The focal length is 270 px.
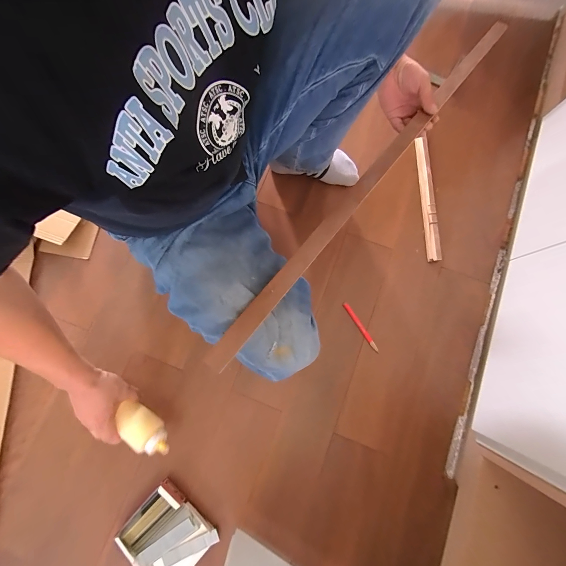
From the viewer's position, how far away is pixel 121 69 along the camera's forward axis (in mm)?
346

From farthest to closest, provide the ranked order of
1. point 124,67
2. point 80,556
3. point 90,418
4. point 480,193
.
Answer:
1. point 480,193
2. point 80,556
3. point 90,418
4. point 124,67

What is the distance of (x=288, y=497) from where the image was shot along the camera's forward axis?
562 mm

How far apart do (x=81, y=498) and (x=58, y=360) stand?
0.364 meters

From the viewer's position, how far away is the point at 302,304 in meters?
0.499

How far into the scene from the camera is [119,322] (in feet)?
2.117

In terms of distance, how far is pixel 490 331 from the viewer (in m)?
0.633

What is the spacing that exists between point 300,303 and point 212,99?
0.330 m

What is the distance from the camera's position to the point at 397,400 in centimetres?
60.5

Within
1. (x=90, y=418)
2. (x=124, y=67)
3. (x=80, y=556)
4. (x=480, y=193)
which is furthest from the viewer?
(x=480, y=193)

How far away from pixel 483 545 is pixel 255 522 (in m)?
0.458

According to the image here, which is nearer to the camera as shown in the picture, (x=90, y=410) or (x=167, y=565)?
(x=90, y=410)

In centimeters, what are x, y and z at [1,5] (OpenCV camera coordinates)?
(-28.7, -28.4, 27.5)

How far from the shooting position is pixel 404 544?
22.39 inches

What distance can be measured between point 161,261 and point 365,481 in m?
0.604

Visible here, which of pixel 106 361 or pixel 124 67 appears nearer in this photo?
pixel 124 67

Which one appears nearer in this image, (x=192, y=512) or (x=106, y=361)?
(x=192, y=512)

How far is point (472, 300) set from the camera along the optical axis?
0.641 meters

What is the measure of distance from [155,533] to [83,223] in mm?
714

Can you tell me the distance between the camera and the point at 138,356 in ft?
2.040

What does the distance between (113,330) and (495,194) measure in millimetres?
1035

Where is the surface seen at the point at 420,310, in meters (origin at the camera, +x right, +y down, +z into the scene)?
(0.323, 0.066, 0.633)

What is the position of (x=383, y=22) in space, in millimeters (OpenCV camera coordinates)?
(109, -282, 290)
